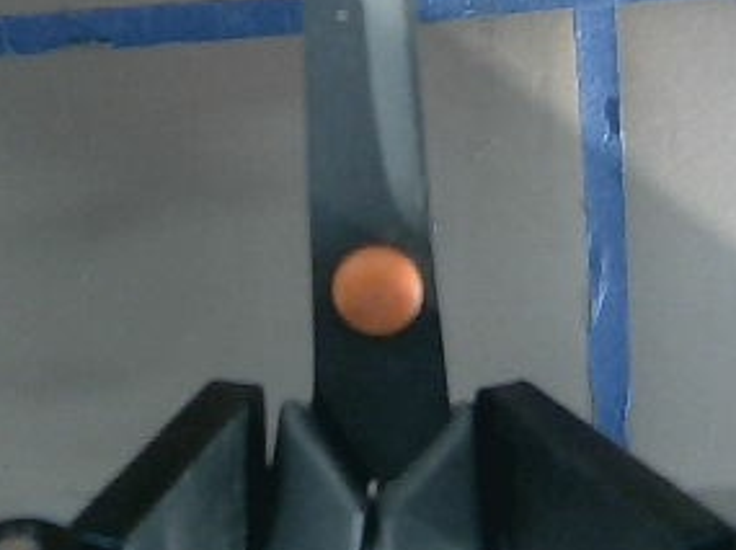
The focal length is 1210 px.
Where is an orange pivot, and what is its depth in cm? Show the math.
Pixel: (375, 282)
Edges: (331, 291), (424, 291)
Size in the image = 424 - 331 = 93 px
Actual size ≈ 1.1 cm
Distance = focal length × actual size / size in the image = 1210 × 1.1 / 93 = 14.3 cm
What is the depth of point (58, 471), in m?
0.324
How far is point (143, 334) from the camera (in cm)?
31.6
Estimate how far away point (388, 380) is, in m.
0.143
